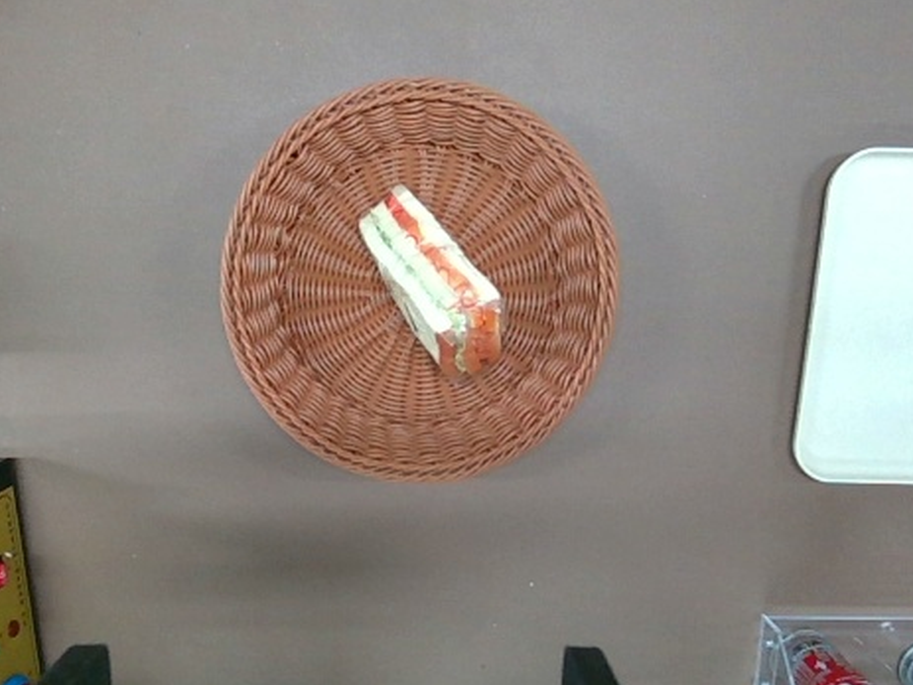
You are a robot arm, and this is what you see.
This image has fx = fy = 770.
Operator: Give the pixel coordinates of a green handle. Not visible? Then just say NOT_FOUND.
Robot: NOT_FOUND
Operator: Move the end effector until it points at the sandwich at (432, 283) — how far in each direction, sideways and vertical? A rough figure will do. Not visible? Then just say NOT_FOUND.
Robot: 4 cm to the right, then 8 cm up.
